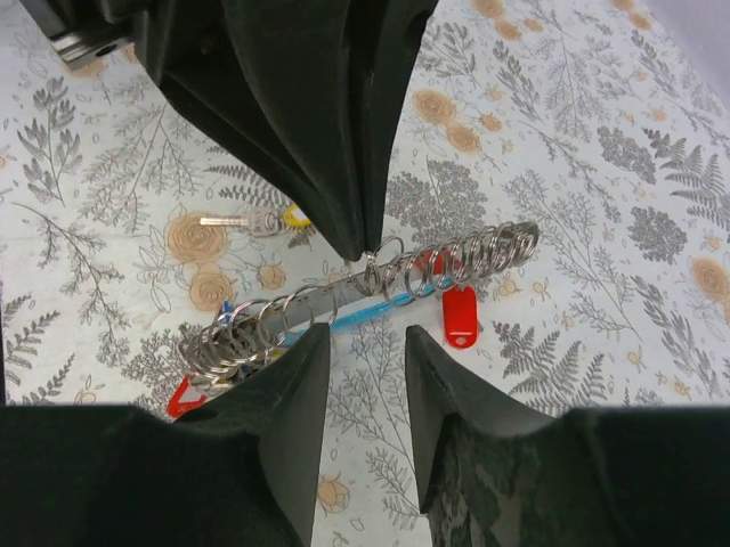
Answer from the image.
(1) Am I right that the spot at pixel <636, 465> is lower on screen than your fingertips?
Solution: Yes
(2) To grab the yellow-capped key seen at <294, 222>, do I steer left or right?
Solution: Left
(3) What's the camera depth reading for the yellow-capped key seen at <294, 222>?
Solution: 31.2 centimetres
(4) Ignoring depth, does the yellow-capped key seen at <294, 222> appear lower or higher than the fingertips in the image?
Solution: Higher
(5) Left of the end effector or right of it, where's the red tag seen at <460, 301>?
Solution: Right
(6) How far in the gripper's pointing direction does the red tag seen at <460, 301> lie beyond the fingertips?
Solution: 10.5 centimetres
